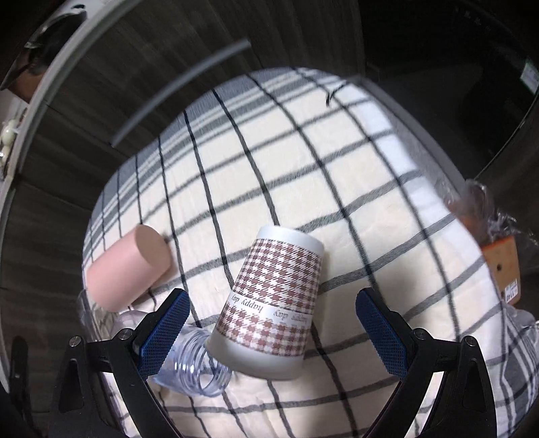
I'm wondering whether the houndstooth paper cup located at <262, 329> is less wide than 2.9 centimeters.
no

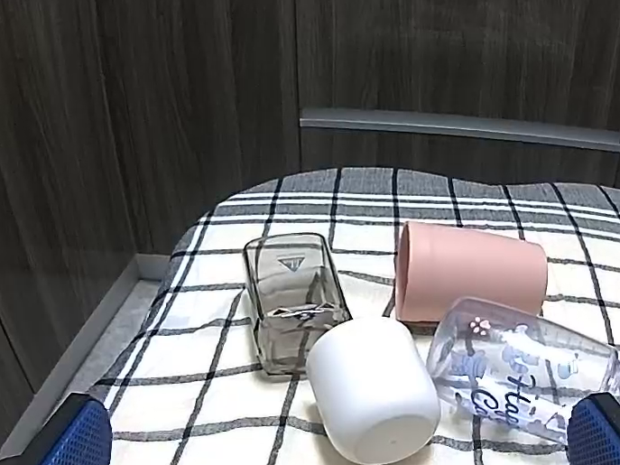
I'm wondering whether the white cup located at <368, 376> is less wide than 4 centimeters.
no

